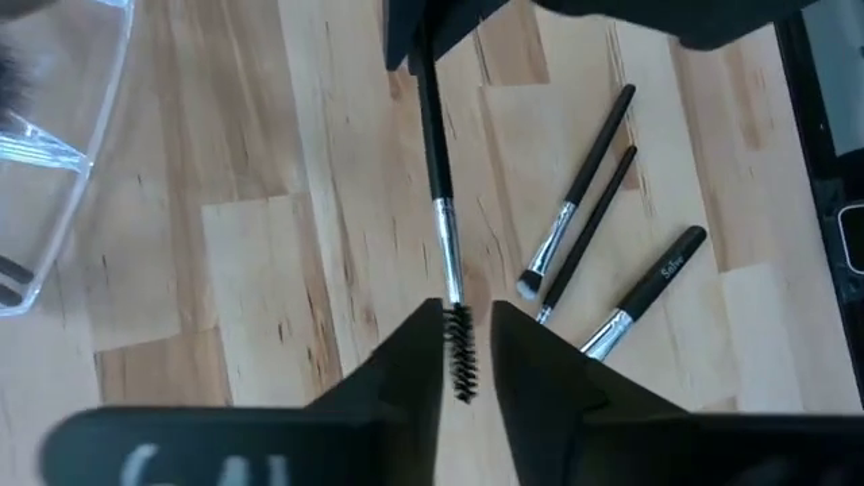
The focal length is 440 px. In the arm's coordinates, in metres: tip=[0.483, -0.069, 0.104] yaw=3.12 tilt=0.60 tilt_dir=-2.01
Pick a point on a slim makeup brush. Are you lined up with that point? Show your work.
Slim makeup brush: pixel (529, 282)
Where the gripper would land if lowered straight down: (403, 328)
Error right in the picture ~ 0.061 m
Error up in the picture ~ 0.022 m
Picture right, in the arm's axes = (cos(yaw), sin(yaw)) = (cos(3.12), sin(3.12)) = (-1.000, 0.022)
Picture up, in the arm's axes = (-sin(yaw), cos(yaw)) = (-0.022, -1.000)
Move = error right * picture right + error up * picture up = 0.061 * (-1.000, 0.022) + 0.022 * (-0.022, -1.000) = (-0.061, -0.021) m
New position = tip + move = (0.483, -0.069) + (-0.061, -0.021) = (0.422, -0.090) m
Distance to move = sqrt((-0.061)**2 + (-0.021)**2) = 0.065 m
Lined up (within 0.02 m)? 0.065 >= 0.02, so no
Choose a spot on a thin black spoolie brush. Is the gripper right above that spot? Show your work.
Thin black spoolie brush: pixel (424, 66)
Where the gripper would land if lowered straight down: (403, 328)
Error right in the picture ~ -0.009 m (measured parallel to the ground, though from here the point appears right of the landing spot)
Error up in the picture ~ 0.081 m
Picture right, in the arm's axes = (cos(yaw), sin(yaw)) = (cos(3.12), sin(3.12)) = (-1.000, 0.022)
Picture up, in the arm's axes = (-sin(yaw), cos(yaw)) = (-0.022, -1.000)
Move = error right * picture right + error up * picture up = -0.009 * (-1.000, 0.022) + 0.081 * (-0.022, -1.000) = (0.007, -0.081) m
New position = tip + move = (0.483, -0.069) + (0.007, -0.081) = (0.490, -0.150) m
Distance to move = sqrt(0.007**2 + (-0.081)**2) = 0.081 m
Lined up (within 0.02 m)? 0.081 >= 0.02, so no
